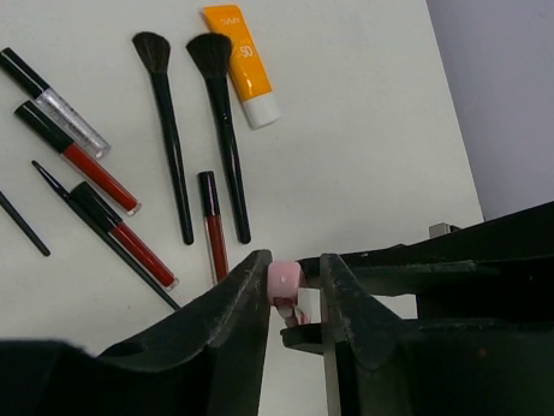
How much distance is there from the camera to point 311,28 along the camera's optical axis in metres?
0.525

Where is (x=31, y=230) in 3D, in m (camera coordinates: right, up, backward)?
(-0.161, -0.015, -0.322)

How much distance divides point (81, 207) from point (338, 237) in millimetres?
268

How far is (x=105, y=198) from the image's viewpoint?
1.162 ft

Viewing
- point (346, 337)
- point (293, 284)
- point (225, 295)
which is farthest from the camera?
point (293, 284)

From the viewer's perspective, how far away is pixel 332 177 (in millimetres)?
516

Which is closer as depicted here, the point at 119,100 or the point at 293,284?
the point at 293,284

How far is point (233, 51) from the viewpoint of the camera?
430 mm

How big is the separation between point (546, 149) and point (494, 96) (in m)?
0.116

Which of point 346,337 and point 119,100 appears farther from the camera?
point 119,100

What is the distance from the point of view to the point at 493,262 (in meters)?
0.147

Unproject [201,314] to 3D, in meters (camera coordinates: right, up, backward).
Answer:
(-0.015, -0.021, -0.094)

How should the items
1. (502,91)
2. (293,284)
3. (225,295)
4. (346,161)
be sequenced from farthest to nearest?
1. (502,91)
2. (346,161)
3. (293,284)
4. (225,295)

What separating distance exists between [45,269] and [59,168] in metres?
0.070

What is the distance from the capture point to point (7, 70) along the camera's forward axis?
0.317 meters

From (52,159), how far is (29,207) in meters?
0.037

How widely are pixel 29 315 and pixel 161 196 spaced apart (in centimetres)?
12.5

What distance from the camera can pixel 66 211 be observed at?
33.7cm

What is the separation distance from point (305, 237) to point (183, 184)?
14.7cm

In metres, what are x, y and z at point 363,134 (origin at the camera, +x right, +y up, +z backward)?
(0.105, 0.089, -0.561)

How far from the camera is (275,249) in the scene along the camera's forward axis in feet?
1.483

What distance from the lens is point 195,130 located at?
411 mm
